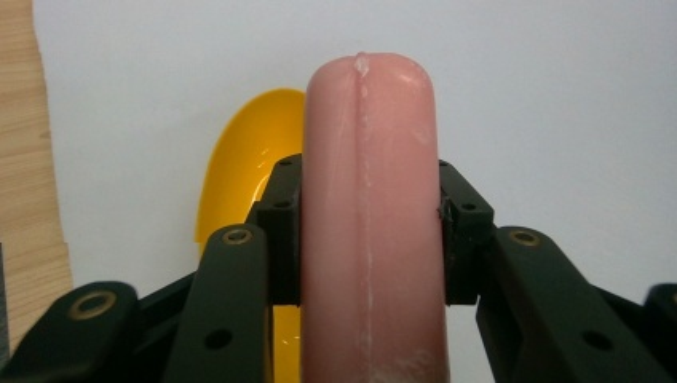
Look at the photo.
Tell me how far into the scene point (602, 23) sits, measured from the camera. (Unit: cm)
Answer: 27.6 cm, roughly.
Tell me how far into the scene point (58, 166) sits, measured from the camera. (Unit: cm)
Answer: 19.4 cm, roughly.
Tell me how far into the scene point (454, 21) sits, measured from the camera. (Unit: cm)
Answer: 25.8 cm, roughly.
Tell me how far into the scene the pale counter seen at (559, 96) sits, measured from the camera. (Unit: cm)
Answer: 24.7 cm, roughly.
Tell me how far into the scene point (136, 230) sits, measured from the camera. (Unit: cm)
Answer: 18.8 cm, roughly.
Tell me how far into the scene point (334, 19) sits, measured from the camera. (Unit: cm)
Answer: 24.6 cm, roughly.
